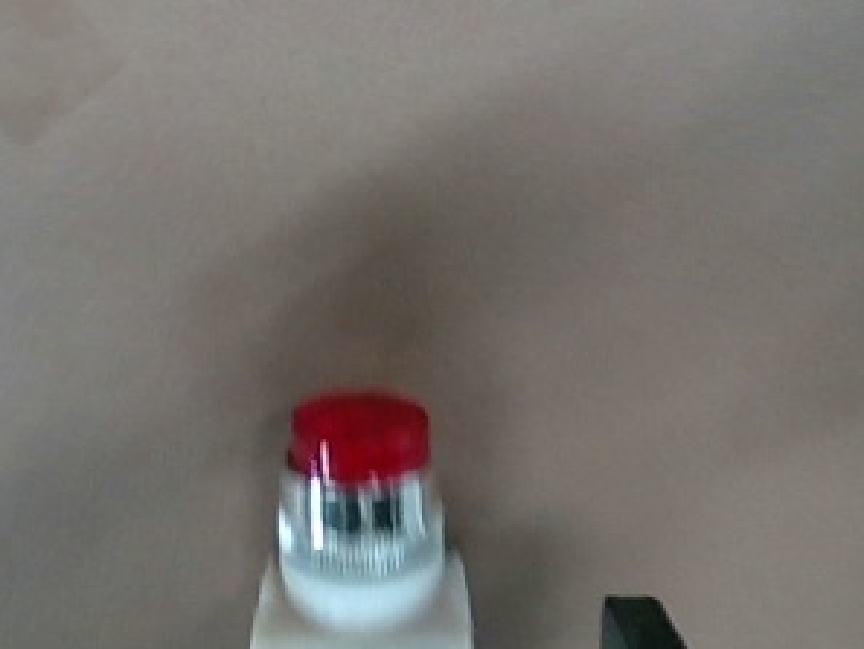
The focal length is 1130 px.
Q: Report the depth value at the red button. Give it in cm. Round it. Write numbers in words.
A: Eighteen centimetres
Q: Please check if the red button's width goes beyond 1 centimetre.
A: Yes
